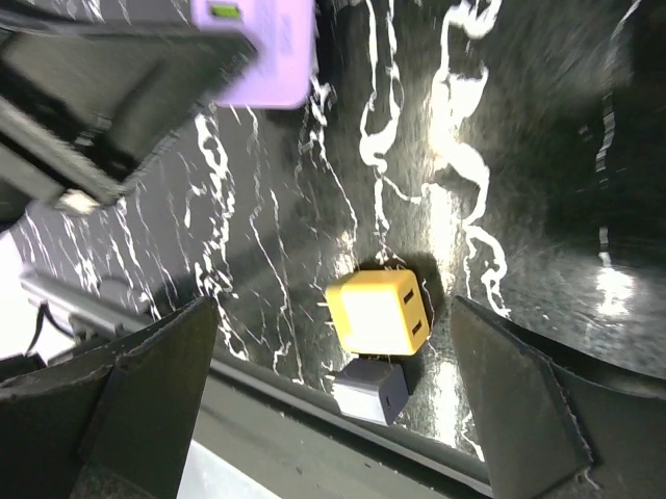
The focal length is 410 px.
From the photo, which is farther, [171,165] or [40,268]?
[40,268]

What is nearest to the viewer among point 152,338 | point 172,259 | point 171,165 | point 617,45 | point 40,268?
point 152,338

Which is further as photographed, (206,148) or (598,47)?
(206,148)

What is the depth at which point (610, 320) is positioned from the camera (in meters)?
0.17

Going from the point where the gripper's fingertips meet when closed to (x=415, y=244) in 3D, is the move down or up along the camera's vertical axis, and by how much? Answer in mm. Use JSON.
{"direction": "up", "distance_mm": 24}

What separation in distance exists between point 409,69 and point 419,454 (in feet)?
0.79

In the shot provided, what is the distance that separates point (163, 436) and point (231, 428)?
33.9 cm

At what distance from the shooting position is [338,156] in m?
0.22

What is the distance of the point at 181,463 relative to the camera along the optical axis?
0.379 feet

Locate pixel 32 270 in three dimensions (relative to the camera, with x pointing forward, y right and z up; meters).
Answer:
(0.639, -0.483, -0.027)

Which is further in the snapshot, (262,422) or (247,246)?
(262,422)

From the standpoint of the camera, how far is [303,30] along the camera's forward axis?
0.17 meters

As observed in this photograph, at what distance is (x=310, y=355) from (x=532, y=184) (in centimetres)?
19.1

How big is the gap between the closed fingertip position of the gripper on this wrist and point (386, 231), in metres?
0.08

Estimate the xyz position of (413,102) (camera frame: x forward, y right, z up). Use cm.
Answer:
(18.2, 3.4, 6.8)

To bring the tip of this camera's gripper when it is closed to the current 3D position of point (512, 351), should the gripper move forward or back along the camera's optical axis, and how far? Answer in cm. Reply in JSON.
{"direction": "back", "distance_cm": 5.3}

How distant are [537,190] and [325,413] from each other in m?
0.23

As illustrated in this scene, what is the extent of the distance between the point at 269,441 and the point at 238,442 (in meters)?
0.06

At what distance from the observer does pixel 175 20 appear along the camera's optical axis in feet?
0.82

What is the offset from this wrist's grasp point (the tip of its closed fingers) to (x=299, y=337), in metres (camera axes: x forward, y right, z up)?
(0.145, -0.026, -0.041)

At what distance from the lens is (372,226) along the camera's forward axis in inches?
8.67

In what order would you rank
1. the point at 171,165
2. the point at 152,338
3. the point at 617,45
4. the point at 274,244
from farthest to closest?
the point at 171,165 > the point at 274,244 > the point at 617,45 > the point at 152,338

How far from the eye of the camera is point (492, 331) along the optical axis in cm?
10.8

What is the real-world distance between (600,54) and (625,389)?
0.12m

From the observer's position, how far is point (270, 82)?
0.18 m

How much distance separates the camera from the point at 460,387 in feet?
0.74

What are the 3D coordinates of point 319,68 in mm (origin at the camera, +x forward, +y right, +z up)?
(203, -9, 93)
